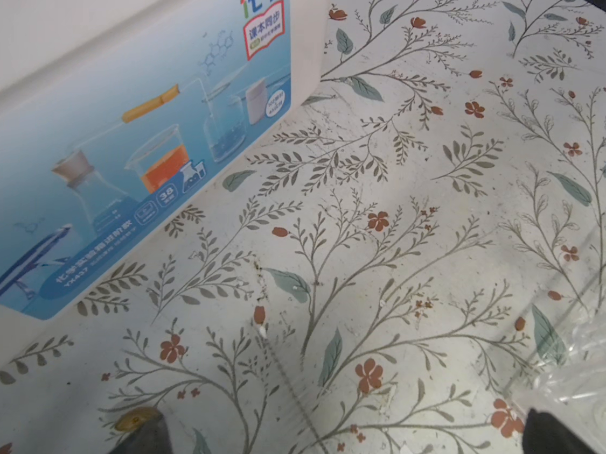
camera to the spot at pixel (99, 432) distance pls From the viewpoint of this photo, the spot at pixel (99, 432) is 18.9 cm away.
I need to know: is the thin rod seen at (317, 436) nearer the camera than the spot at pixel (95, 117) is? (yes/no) No.
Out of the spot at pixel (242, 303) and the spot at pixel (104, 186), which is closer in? Comparing how far the spot at pixel (242, 303) and the spot at pixel (104, 186) are from the camera, the nearer is the spot at pixel (104, 186).
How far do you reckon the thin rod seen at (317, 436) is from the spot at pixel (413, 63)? The straight-line distance between the thin rod seen at (317, 436) and the spot at pixel (413, 63) is 27.1 cm.
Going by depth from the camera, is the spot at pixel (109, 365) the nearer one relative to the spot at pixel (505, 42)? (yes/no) Yes.
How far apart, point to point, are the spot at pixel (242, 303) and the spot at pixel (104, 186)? The straight-line distance between the spot at pixel (242, 303) and the spot at pixel (104, 186) is 8.8 cm.
